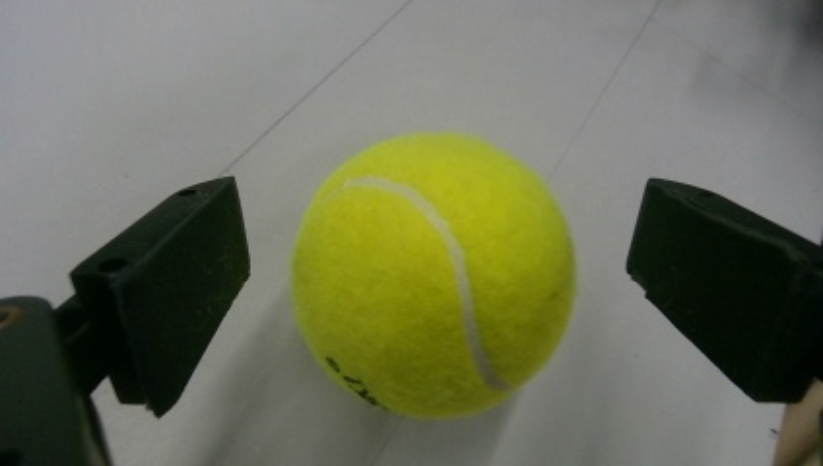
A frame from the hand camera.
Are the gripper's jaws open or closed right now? Open
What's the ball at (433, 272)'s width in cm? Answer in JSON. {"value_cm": 5.7}
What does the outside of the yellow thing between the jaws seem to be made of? It seems to be covered in fuzzy felt.
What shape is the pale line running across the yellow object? A curved line
